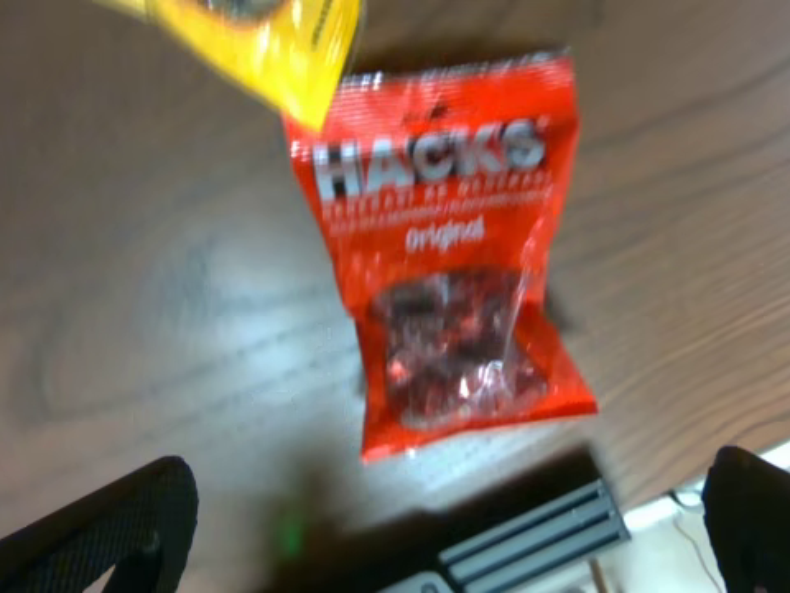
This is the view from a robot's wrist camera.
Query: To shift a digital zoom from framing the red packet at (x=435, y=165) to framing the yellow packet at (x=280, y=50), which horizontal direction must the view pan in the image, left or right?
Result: left
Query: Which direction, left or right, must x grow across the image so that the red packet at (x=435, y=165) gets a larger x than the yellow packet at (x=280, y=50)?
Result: right
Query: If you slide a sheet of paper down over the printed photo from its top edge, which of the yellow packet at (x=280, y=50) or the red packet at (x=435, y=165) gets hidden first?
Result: the yellow packet
